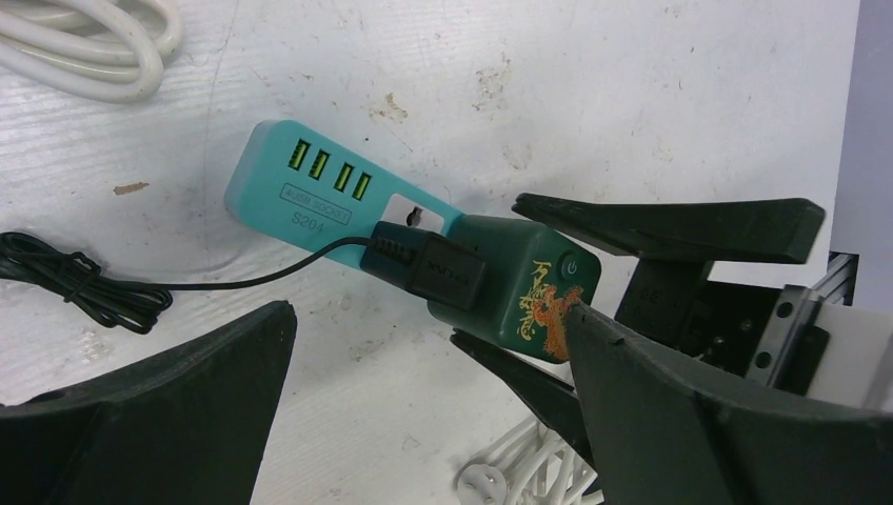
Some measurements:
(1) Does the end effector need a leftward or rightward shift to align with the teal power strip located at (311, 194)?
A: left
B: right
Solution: A
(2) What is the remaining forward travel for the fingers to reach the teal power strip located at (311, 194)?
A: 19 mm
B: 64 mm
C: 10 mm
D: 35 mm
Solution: B
